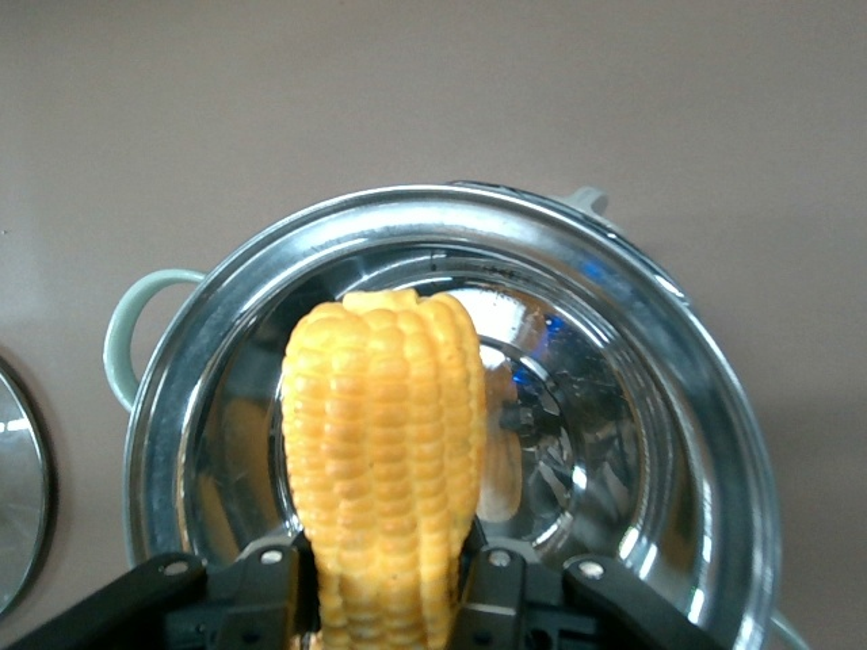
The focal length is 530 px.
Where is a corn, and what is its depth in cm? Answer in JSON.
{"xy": [382, 461], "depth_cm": 11.0}
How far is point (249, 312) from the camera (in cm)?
20.4
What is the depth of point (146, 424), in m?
0.203
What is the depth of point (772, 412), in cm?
28.0
